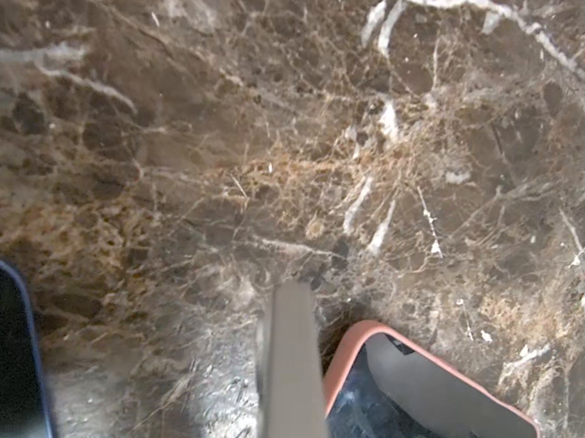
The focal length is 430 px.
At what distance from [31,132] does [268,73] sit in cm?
7.6

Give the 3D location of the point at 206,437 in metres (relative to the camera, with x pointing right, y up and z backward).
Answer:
(-0.031, -0.073, -0.147)

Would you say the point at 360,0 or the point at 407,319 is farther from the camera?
the point at 407,319

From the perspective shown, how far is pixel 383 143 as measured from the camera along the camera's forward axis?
0.18 meters

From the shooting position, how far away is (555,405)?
25.8 centimetres

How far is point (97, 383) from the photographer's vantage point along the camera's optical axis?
0.13 m

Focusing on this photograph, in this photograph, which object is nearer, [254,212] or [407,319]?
[254,212]

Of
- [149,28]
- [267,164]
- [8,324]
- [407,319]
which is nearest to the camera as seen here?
[8,324]

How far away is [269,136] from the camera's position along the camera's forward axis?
0.15 metres

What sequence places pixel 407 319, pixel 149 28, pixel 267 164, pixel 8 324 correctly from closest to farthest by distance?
pixel 8 324 < pixel 149 28 < pixel 267 164 < pixel 407 319

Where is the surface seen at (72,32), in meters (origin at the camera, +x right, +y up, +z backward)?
(-0.061, 0.048, -0.123)

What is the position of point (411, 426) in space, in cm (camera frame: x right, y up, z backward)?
(5.2, -8.5, -18.2)

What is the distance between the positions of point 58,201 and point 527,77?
8.63 inches

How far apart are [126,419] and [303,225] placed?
0.09 metres

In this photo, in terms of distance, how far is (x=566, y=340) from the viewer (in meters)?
0.26

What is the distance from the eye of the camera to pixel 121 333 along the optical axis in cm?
13.2

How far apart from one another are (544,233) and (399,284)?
0.11 m

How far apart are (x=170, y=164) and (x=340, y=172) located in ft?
0.22

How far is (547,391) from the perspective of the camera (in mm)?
252

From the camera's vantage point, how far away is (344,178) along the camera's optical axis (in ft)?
0.56

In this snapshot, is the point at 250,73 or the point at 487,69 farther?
the point at 487,69

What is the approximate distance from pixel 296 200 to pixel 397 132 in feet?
0.18

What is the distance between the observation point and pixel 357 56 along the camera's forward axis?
171mm
